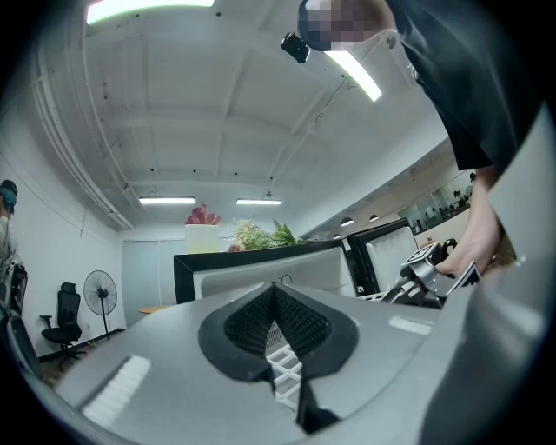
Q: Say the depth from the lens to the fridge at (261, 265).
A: 19.3cm.
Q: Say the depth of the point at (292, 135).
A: 304.4cm.
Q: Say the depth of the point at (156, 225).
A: 363.5cm.
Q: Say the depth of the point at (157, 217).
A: 372.8cm.
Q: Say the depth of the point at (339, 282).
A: 34.6cm.
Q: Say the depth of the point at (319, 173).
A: 461.9cm.
